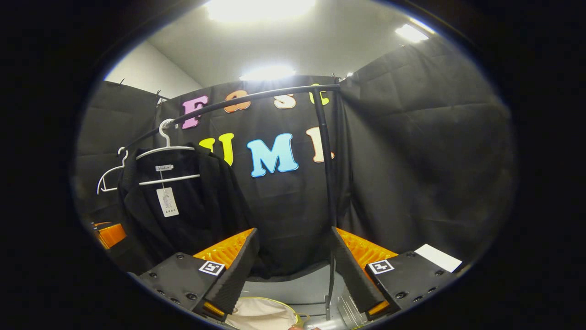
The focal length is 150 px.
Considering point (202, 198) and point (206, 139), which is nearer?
point (202, 198)

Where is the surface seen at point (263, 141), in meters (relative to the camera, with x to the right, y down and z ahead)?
(-0.230, -0.223, 1.063)

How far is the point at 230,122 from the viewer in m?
1.048

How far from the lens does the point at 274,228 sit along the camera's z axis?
100.9 centimetres

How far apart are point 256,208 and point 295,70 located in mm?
2818

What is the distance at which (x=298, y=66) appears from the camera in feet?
7.055

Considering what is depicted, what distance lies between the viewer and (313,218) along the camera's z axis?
1061 mm

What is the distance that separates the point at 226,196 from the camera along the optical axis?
0.426m

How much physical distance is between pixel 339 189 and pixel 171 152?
109.8 cm

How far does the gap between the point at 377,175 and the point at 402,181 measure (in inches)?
7.36

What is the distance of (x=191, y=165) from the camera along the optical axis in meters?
0.353

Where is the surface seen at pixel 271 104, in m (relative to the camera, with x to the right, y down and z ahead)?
(-0.192, -0.593, 1.090)

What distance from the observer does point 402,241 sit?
0.625 metres

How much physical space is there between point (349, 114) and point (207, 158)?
107.2 centimetres

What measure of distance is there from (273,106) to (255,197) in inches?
32.31

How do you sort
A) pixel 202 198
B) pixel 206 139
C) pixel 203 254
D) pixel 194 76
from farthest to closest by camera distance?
1. pixel 194 76
2. pixel 206 139
3. pixel 202 198
4. pixel 203 254

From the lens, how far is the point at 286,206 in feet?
3.402

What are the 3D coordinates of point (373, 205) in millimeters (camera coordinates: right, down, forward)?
(525, 283, 854)

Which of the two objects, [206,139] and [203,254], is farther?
[206,139]

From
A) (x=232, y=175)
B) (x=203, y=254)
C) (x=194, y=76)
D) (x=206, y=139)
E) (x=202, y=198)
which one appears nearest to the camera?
(x=203, y=254)

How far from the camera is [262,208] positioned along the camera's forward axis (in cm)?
101.2

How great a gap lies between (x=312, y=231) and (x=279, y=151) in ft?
2.451
